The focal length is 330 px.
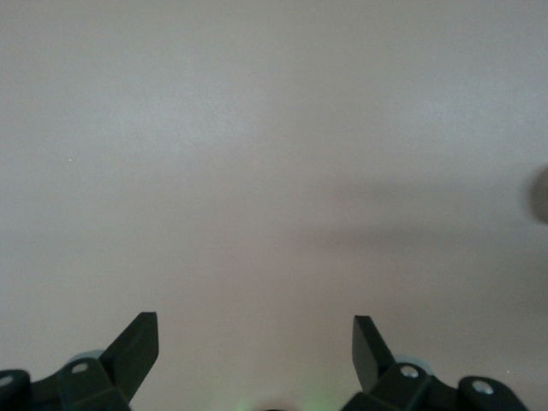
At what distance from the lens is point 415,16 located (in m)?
0.563

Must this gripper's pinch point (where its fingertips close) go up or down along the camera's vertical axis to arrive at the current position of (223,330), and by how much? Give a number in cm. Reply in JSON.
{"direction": "down", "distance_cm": 18.2}

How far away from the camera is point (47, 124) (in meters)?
0.605

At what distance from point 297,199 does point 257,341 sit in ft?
0.982

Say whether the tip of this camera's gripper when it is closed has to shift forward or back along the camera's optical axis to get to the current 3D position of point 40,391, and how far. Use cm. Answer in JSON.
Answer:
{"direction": "back", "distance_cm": 6.3}

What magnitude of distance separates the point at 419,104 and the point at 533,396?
2.097 ft

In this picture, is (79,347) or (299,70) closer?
(299,70)

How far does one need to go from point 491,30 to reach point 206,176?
0.557m

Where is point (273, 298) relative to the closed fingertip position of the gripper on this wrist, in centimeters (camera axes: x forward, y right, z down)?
(49.0, 0.4, 11.3)

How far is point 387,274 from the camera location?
0.640 m

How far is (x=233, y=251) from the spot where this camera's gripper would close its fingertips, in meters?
0.481

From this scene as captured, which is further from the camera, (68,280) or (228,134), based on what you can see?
(68,280)

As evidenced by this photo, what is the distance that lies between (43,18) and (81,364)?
69.8 centimetres

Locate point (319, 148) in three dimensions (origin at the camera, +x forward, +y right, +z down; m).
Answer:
(0.604, 0.078, -0.110)

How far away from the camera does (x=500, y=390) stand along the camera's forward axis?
0.306 ft

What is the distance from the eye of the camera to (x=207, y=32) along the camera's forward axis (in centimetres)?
57.4

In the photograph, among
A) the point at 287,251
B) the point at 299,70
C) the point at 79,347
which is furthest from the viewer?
the point at 79,347

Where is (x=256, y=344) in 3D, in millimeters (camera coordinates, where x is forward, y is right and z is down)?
(671, -41, 275)

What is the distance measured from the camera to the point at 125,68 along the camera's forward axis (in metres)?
0.586

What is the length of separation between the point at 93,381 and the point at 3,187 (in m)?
0.709

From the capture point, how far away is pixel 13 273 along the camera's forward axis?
2.152ft

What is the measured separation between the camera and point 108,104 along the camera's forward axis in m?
0.597

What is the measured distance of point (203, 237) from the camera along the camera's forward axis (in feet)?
2.086

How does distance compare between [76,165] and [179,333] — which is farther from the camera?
[179,333]

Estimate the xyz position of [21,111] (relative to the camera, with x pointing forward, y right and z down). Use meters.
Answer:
(0.602, -0.467, -0.179)

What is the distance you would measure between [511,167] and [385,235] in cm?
25.9

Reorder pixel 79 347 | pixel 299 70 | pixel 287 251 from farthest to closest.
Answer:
pixel 79 347 → pixel 287 251 → pixel 299 70
